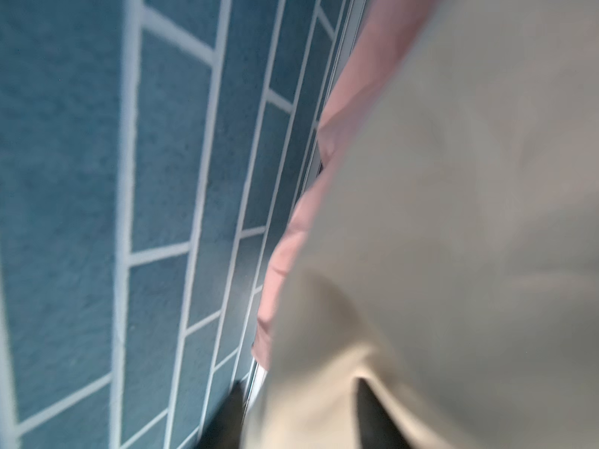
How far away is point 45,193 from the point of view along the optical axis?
90 mm

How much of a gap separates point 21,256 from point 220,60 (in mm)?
118

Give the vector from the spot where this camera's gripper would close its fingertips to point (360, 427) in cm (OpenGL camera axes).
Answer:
(2.2, -0.5, 1.1)

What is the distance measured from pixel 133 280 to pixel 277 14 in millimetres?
170

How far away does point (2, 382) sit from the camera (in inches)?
3.71

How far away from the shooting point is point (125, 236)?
0.12 meters

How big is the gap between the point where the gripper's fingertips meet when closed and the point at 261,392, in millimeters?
33

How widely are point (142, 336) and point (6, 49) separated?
0.436 ft

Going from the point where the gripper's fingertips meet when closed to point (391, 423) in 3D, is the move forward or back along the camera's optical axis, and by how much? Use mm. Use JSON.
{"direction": "back", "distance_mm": 24}

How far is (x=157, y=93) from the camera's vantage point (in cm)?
11.4

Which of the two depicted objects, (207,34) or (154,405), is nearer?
(207,34)

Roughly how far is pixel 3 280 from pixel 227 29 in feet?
0.45

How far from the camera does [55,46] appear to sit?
83 mm

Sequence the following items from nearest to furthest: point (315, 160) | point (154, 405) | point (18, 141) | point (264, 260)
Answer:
point (18, 141) < point (154, 405) < point (264, 260) < point (315, 160)

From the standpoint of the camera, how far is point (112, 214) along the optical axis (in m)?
0.11

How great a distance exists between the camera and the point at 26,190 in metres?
0.09

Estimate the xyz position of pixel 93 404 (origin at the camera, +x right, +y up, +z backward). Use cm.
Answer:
(-11.4, -9.3, -13.2)

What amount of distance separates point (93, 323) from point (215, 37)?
5.66 inches

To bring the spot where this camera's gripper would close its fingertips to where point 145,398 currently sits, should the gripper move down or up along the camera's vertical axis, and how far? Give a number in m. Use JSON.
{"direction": "down", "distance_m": 0.056}

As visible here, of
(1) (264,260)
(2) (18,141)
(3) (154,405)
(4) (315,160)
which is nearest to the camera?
(2) (18,141)

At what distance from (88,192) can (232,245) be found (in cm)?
10.9

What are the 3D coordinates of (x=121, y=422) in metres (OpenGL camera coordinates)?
(-0.115, -0.120, -0.154)

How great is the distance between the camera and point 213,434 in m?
0.06

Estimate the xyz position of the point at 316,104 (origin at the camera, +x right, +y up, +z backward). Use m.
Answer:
(0.016, 0.108, -0.254)

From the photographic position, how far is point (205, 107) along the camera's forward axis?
0.456ft

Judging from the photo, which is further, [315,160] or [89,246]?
[315,160]

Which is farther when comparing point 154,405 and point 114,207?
point 154,405
